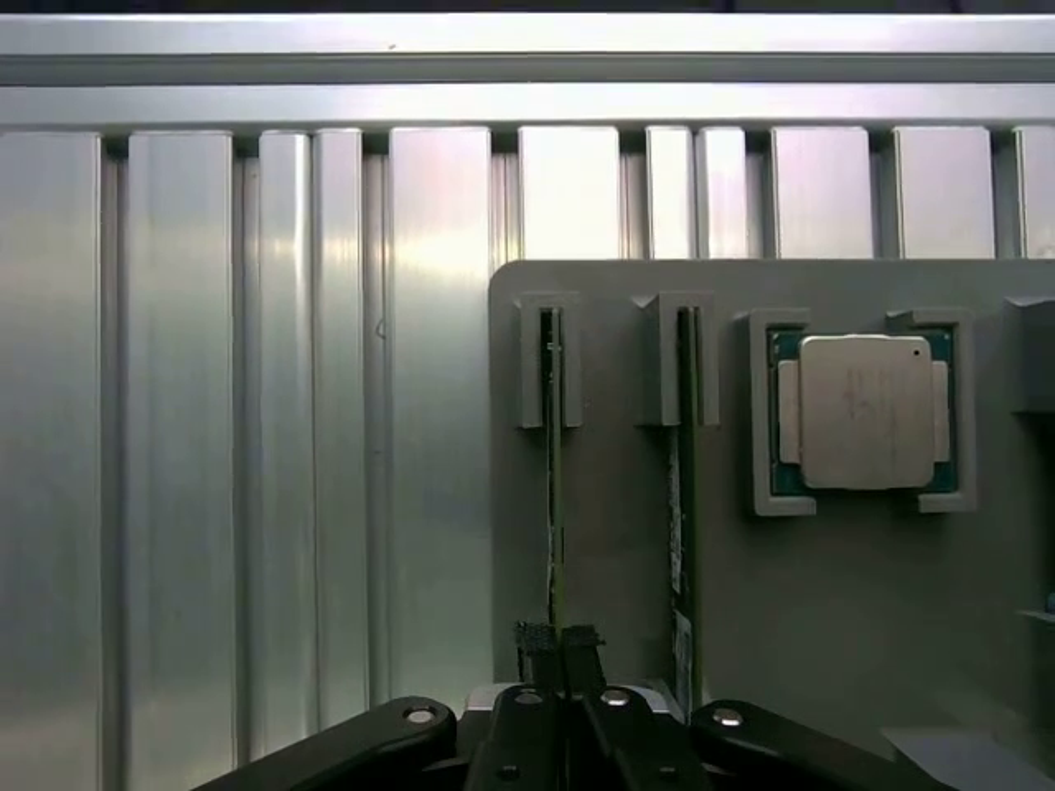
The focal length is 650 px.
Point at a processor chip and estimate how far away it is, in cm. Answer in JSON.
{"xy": [866, 414], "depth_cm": 17.8}
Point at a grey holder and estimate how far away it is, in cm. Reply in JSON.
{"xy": [610, 546], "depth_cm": 18.7}
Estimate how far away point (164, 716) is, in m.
0.191
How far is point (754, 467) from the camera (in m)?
0.180
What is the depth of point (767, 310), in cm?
18.2
